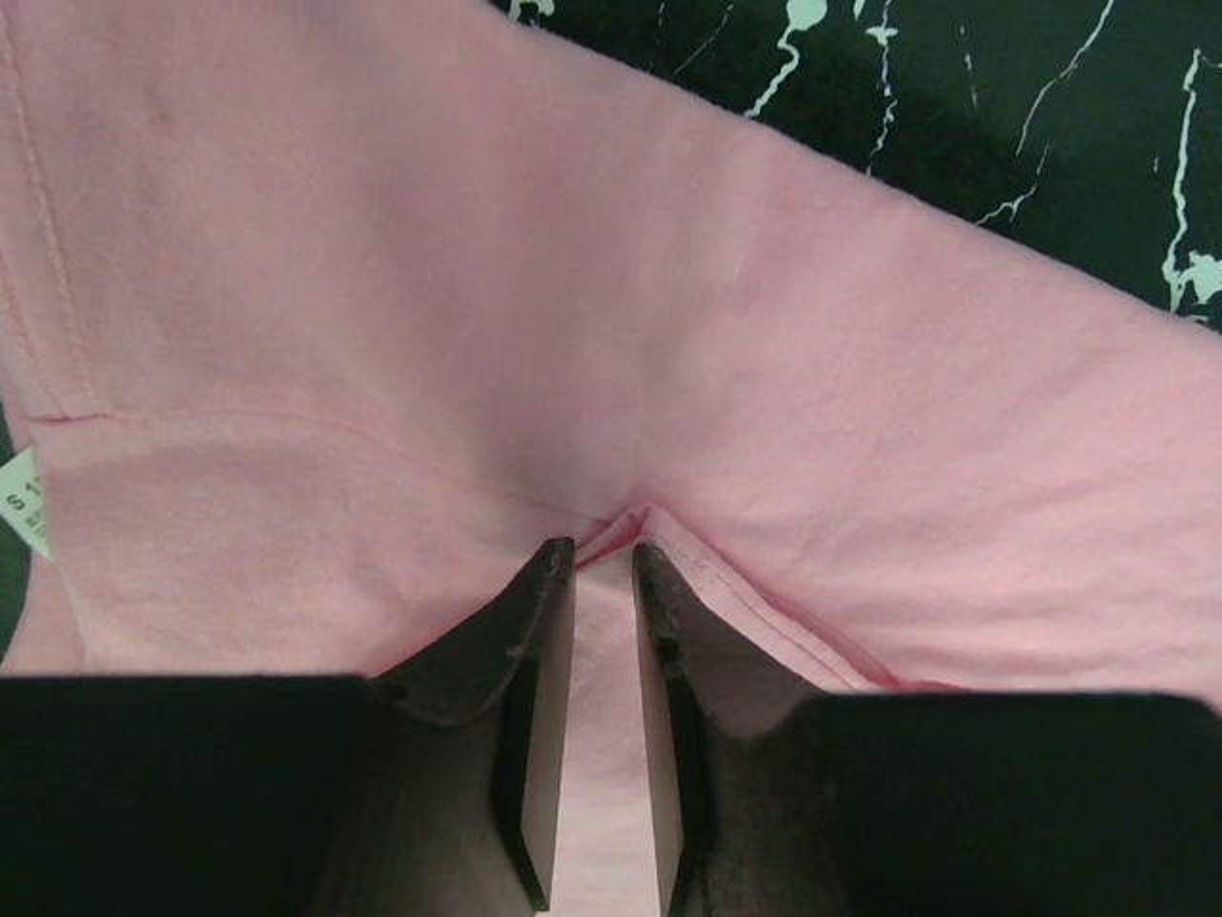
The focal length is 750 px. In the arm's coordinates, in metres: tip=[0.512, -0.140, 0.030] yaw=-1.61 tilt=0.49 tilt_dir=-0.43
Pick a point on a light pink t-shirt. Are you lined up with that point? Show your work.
Light pink t-shirt: at (575, 287)
Spot straight below the gripper: (594, 534)
Offset right in the picture ≈ -0.003 m
Offset up in the picture ≈ 0.052 m
Picture right, in the arm's axes = (cos(yaw), sin(yaw)) = (cos(-1.61), sin(-1.61)) = (-0.039, -0.999)
Picture up, in the arm's axes = (-sin(yaw), cos(yaw)) = (0.999, -0.039)
Move = offset right × picture right + offset up × picture up = -0.003 × (-0.039, -0.999) + 0.052 × (0.999, -0.039) = (0.052, 0.001) m
Goal = tip + move = (0.512, -0.140) + (0.052, 0.001) = (0.564, -0.139) m
Distance to move = √(0.052² + 0.001²) = 0.052 m
Lined up (within 0.02 m)? 0.052 ≥ 0.02, so no
